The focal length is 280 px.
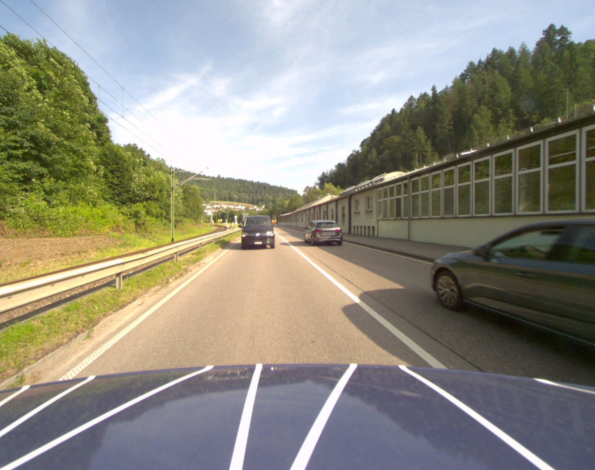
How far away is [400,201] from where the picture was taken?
761 inches

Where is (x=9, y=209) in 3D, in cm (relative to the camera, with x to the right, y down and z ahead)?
(-1802, -153, 1503)

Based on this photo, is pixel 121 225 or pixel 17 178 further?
pixel 121 225

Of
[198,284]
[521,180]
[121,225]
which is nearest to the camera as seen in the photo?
[198,284]

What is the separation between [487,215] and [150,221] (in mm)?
37572

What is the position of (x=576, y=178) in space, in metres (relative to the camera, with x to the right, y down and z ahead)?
(7.76, -1.64, 9.03)

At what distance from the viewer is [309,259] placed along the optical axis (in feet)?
38.4

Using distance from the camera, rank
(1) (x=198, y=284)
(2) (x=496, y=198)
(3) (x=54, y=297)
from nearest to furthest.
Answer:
(3) (x=54, y=297)
(1) (x=198, y=284)
(2) (x=496, y=198)

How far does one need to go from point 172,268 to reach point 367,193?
19.7m

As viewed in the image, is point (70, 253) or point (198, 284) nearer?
point (198, 284)

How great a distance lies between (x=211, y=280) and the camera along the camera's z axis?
8.01m

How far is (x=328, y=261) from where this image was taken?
11061 mm

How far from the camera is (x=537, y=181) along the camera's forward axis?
1098cm

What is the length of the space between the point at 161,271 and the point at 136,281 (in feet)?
4.67

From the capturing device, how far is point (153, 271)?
7994 millimetres

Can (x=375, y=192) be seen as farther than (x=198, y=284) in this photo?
Yes

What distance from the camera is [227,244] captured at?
19.1 meters

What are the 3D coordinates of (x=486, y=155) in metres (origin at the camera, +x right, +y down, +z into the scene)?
(7.41, -3.21, 12.24)

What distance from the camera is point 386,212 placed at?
21245 mm

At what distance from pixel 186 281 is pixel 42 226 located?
16502 millimetres

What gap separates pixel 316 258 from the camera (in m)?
11.9

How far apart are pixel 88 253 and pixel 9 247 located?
4275 millimetres

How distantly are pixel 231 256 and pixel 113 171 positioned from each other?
36827mm
